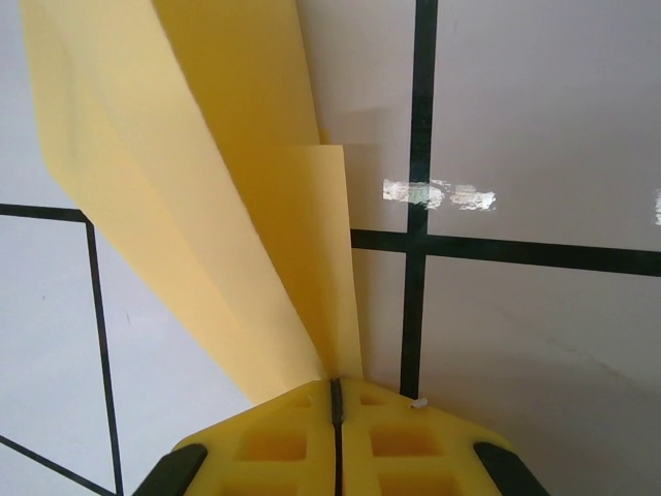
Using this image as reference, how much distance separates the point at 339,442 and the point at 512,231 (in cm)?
4.7

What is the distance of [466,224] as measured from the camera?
75 mm

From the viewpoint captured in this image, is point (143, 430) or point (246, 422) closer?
point (246, 422)

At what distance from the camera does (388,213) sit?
81mm

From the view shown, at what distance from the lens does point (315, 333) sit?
0.262 feet

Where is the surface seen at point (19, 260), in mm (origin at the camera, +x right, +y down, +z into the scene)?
(-111, 3, 144)

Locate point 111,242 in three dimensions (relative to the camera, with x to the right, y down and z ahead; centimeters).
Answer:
(-6.4, -0.3, 11.9)

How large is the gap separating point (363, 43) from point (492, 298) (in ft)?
0.18

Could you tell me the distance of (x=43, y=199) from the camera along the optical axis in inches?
5.14

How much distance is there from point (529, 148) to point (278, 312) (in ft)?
0.17

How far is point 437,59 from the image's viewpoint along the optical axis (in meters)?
0.07

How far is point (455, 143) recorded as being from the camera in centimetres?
7.3

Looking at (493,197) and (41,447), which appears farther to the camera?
(41,447)

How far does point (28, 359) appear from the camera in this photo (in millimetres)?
153

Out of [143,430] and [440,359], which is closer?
[440,359]

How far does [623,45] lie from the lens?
0.198 feet

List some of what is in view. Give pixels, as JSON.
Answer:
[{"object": "paper", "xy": [197, 197]}]
